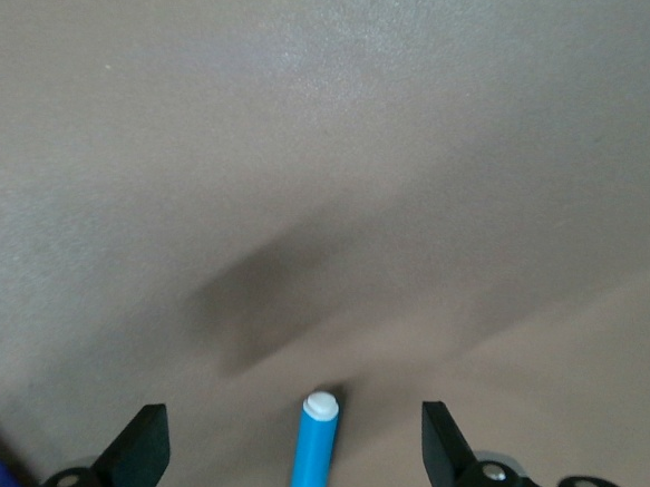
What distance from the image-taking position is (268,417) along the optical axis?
0.19 meters

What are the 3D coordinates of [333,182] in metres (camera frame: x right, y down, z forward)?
(0.003, -0.023, 0.164)

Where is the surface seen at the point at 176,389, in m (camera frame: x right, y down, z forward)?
(-0.062, 0.061, 0.178)

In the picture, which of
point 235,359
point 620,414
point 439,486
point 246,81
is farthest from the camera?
point 620,414

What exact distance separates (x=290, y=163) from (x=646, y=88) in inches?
5.56

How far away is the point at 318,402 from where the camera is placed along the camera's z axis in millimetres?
179

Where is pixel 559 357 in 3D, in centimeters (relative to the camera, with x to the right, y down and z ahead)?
(10.7, 5.2, 19.4)

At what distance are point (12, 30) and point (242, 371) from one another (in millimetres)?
145

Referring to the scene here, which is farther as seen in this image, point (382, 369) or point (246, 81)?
point (382, 369)

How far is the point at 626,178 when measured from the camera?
0.578 feet

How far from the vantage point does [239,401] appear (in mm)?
182

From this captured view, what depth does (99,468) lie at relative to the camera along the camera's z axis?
11.1 cm

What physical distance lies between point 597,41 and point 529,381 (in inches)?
5.64

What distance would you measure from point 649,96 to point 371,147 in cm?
11.2

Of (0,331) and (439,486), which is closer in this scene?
(439,486)

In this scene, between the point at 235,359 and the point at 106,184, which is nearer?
the point at 106,184

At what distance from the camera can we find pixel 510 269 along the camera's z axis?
0.593 feet

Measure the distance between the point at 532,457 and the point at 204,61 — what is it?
22.7cm

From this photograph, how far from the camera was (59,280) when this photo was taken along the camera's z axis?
0.16m

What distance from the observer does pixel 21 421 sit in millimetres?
174

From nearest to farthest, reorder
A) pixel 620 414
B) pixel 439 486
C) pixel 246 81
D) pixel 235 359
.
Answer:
pixel 439 486 < pixel 246 81 < pixel 235 359 < pixel 620 414

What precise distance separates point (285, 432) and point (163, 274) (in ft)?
0.29

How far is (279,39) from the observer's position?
15.0 centimetres
